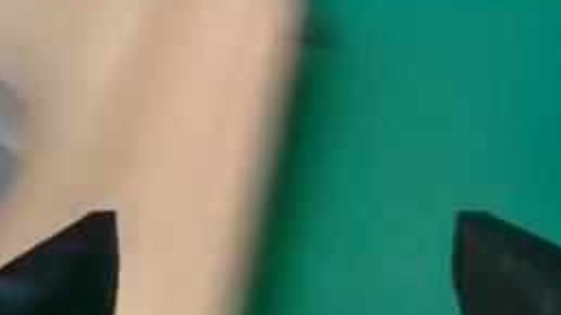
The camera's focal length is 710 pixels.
Q1. What's the z-distance of point (27, 146) from the camera? Round it. Don't use digits.
A1. Twenty-seven centimetres

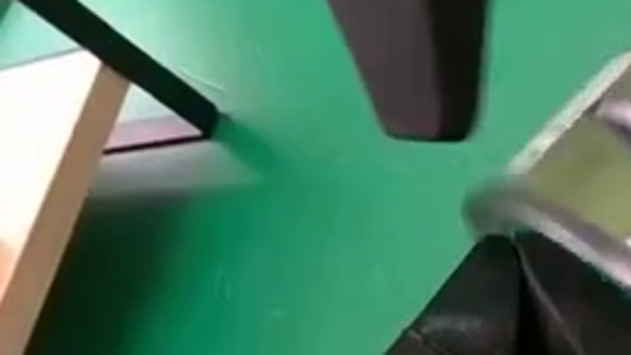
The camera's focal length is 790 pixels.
Q2. What's the z-distance of point (167, 30) from the camera? Round it. Don't use digits.
A2. Thirty-two centimetres

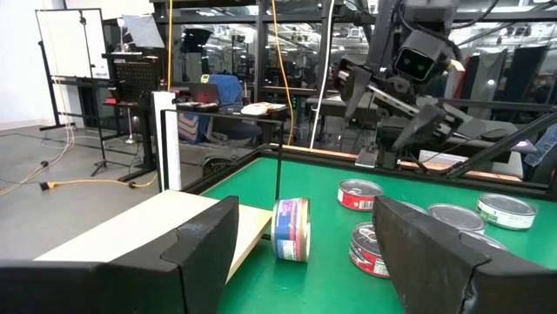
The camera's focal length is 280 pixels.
Q3. What's the z-distance of point (137, 48) from the camera? Round it. Don't use digits.
A3. Three hundred twenty-eight centimetres

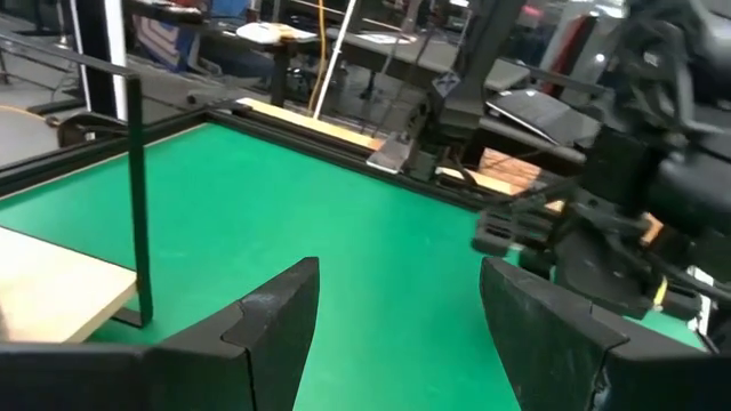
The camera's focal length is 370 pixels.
Q4. What's the z-distance of point (252, 332) from the camera? Round it. Don't use digits.
A4. Six centimetres

